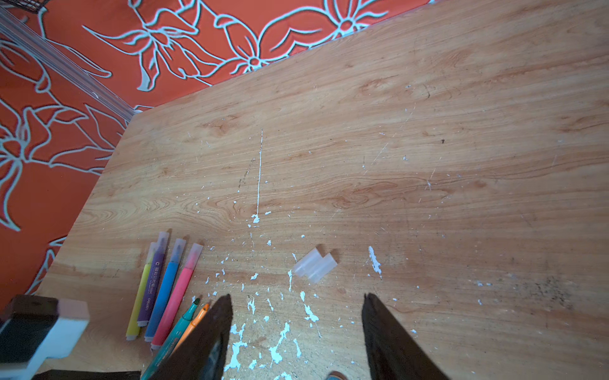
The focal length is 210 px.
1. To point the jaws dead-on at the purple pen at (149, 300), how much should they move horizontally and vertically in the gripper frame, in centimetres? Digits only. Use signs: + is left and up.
(22.2, -20.6)
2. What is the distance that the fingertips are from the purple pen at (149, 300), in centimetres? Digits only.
34.1
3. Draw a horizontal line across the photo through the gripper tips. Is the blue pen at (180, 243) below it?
No
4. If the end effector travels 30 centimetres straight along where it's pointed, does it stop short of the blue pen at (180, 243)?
No
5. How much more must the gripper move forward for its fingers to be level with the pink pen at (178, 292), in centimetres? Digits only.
15.0
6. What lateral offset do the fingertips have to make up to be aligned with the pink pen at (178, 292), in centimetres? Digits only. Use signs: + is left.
16.9
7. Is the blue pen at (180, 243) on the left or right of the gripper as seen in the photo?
left
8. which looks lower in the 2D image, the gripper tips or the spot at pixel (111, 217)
The gripper tips
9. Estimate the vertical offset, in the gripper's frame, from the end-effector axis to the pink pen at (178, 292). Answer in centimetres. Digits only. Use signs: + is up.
-18.3
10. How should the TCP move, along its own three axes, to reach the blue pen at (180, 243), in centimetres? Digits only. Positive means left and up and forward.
(18.9, -15.3, 21.4)
